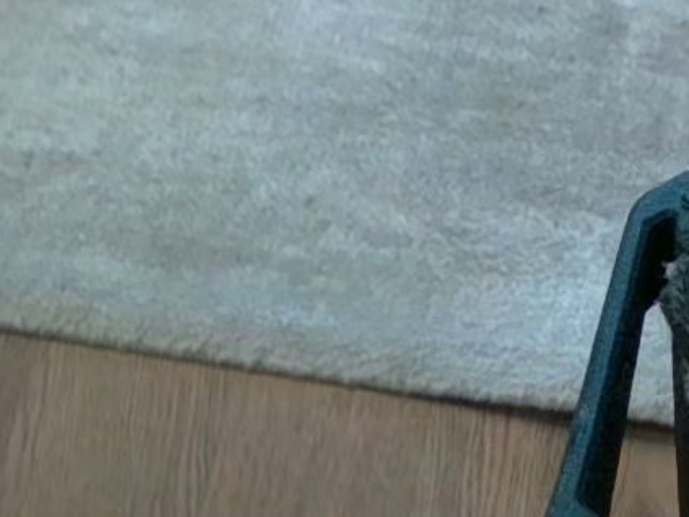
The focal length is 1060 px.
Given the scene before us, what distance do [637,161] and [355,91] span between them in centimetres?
19.8

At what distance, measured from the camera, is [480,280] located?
680mm

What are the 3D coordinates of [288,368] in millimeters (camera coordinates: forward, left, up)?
(698, 32, -70)

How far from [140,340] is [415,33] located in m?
0.271

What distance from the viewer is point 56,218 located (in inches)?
30.07

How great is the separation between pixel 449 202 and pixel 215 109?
17.4cm

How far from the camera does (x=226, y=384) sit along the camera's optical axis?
0.712 m

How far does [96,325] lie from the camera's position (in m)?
0.736

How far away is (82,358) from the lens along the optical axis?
0.740 m

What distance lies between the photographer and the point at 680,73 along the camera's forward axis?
69.2 cm

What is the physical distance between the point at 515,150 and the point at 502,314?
11.4cm

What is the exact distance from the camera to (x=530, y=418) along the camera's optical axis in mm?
660

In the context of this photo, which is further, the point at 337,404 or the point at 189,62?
the point at 189,62

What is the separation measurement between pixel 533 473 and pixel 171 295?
26.0cm

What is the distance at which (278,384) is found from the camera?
0.704 metres

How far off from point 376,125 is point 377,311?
12.8 centimetres

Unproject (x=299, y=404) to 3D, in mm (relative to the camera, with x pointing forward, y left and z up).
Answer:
(697, 25, -92)

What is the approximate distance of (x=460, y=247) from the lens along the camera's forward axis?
69.2cm

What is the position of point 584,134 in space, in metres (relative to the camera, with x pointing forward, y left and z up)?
(0.695, -0.159, 0.083)
